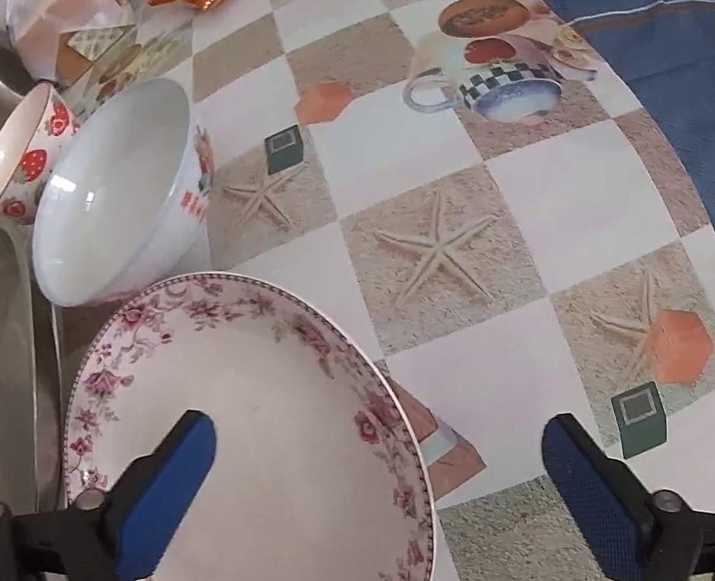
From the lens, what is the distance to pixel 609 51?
15.3 cm

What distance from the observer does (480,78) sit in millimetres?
169

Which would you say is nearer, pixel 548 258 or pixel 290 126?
pixel 548 258

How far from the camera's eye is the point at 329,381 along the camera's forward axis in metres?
0.144

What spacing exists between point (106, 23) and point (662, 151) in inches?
17.83

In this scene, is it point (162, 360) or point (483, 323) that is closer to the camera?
point (483, 323)

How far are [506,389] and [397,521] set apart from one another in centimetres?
6.0

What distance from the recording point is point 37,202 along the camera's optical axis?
21.6 centimetres

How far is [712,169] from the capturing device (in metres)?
0.125

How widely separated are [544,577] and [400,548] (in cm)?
5.9

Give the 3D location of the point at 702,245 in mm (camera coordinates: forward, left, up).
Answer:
(121, -142, 19)

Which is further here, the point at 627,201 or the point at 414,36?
the point at 414,36

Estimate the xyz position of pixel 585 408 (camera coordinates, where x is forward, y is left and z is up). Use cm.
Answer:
(12.5, -8.2, -4.3)

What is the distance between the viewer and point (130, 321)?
0.161 meters

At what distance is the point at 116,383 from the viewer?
0.556ft

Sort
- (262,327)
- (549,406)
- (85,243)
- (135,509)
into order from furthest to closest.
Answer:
(85,243) → (262,327) → (549,406) → (135,509)

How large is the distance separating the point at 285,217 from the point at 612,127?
0.510ft

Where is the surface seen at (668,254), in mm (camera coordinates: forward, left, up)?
(126, -124, 15)

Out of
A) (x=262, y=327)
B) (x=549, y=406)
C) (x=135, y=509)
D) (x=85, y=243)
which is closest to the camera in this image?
(x=135, y=509)

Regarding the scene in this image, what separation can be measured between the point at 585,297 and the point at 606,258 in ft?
0.060

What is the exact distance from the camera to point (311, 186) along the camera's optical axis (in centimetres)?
18.0

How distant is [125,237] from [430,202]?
155mm

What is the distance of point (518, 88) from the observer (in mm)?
162
